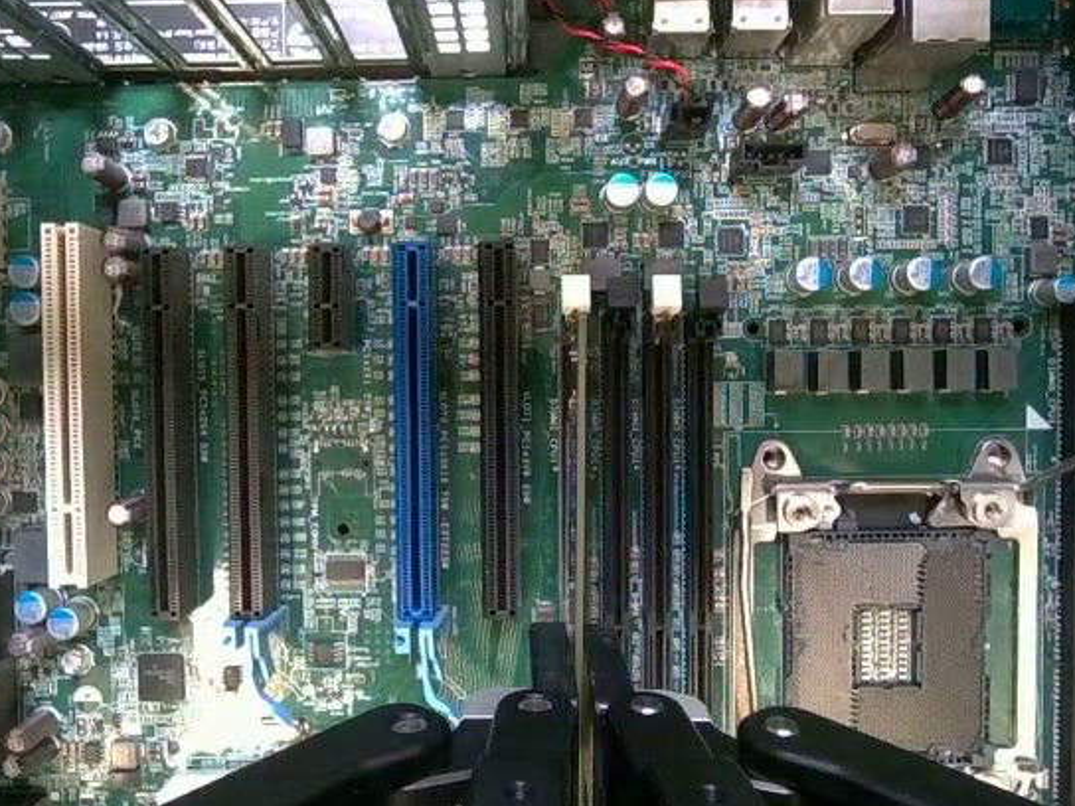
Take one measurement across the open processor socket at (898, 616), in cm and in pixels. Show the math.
Physical size ≈ 7.5 cm
Edge pixels: (742, 620), (1038, 614)
Size in the image = √((1038 - 742)² + (620 - 614)²) = 296 px
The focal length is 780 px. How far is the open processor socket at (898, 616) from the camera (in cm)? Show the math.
Depth = focal length × physical size / size in the image = 780 × 7.5 / 296 = 19.8 cm
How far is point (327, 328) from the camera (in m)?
0.185
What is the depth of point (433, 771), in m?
0.097
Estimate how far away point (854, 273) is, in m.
0.185
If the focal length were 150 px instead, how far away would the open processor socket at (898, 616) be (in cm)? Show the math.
Depth = focal length × physical size / size in the image = 150 × 7.5 / 296 = 3.8 cm
